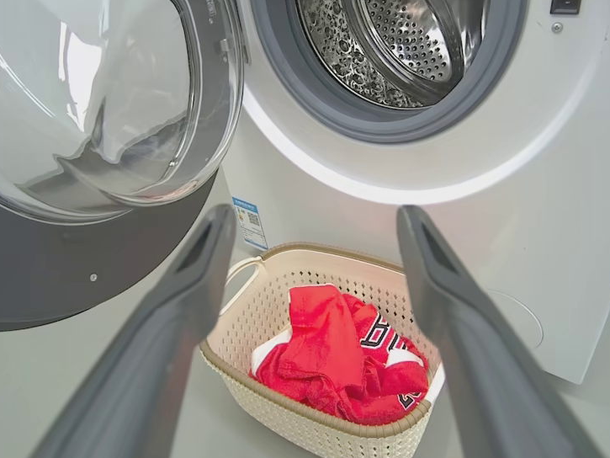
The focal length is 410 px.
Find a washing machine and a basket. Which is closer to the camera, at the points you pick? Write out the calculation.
Washing machine: at (458, 34), depth ≈ 55.1 cm
Basket: at (372, 450), depth ≈ 38.6 cm
Compare the depths: 38.6 < 55.1
Closer: basket
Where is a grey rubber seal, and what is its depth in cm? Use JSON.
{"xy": [368, 122], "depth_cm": 47.5}
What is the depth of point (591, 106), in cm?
32.5
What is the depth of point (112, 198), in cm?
34.2
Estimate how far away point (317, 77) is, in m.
0.49
